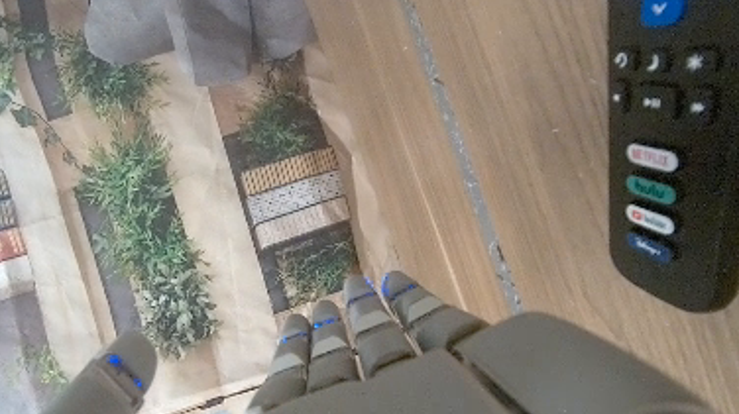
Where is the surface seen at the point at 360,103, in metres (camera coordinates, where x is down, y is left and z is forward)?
(-0.100, 0.014, 0.498)

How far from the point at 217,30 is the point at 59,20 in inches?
7.27

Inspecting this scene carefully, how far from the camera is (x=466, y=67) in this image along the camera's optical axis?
27.2 cm

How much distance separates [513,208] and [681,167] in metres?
0.13

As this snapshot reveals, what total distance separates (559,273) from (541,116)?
79mm

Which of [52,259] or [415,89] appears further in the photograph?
[52,259]

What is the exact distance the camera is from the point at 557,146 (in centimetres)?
22.0

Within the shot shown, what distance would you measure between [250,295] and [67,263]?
218 mm

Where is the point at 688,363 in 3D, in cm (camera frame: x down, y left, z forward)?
(5.8, -12.4, 18.5)

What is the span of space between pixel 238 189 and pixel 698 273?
45.8 cm

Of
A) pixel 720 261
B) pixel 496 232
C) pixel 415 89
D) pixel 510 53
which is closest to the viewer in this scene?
pixel 720 261

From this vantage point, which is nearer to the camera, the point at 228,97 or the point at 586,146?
the point at 586,146

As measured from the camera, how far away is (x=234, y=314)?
0.51 m

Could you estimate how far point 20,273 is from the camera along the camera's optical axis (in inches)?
18.08

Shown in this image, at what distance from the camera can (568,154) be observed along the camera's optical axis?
214 millimetres

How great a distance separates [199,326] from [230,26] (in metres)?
0.34

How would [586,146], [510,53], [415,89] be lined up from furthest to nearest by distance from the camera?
1. [415,89]
2. [510,53]
3. [586,146]

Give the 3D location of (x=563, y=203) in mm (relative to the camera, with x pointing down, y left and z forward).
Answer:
(0, -91, 227)

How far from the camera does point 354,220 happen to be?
558 mm

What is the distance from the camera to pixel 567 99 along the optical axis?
0.20 metres

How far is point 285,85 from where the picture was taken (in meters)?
0.55

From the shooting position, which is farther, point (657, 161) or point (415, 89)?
point (415, 89)

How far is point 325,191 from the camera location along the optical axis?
549mm
